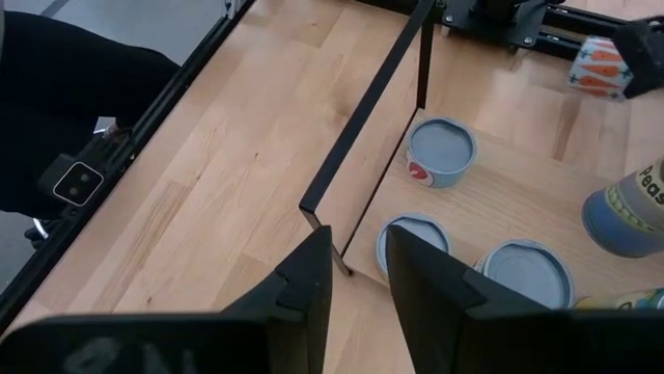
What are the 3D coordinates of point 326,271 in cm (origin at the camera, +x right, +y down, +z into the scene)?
(-0.1, 1.9, 7.5)

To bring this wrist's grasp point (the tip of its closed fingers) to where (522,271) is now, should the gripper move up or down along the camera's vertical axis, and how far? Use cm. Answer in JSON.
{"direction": "down", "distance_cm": 4.6}

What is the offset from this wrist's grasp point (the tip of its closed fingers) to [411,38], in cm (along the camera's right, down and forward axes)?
(4.8, -12.7, 13.4)

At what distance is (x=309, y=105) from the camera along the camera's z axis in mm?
435

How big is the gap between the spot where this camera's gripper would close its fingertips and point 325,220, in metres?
0.27

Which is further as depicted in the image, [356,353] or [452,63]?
[452,63]

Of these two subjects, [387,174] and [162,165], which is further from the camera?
[162,165]

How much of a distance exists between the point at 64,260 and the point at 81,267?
0.079 feet

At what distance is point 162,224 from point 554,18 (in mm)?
586

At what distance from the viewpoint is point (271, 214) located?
1.246 ft

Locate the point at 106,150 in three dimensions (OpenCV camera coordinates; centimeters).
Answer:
(-27.4, -4.5, 40.2)

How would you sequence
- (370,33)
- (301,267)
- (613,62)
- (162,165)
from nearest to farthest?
(301,267) < (613,62) < (162,165) < (370,33)

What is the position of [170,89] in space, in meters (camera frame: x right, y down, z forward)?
(-0.221, -0.133, 0.454)

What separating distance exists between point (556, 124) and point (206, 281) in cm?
44.9

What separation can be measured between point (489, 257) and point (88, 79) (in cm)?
80.1

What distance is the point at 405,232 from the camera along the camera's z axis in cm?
9.6

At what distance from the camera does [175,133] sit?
431 millimetres

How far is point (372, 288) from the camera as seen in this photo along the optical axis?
1.126ft

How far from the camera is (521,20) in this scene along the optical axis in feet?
1.44

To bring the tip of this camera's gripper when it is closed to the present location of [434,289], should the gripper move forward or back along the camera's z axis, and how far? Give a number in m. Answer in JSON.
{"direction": "back", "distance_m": 0.041}

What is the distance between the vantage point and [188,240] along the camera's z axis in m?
0.37

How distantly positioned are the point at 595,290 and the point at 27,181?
823 millimetres

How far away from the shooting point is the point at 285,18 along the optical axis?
1.635 feet

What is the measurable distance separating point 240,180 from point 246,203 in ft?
0.10

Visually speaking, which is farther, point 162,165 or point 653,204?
point 162,165

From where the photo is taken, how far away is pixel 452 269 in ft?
0.24

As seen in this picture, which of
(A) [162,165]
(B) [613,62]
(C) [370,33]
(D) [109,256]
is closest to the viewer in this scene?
(B) [613,62]
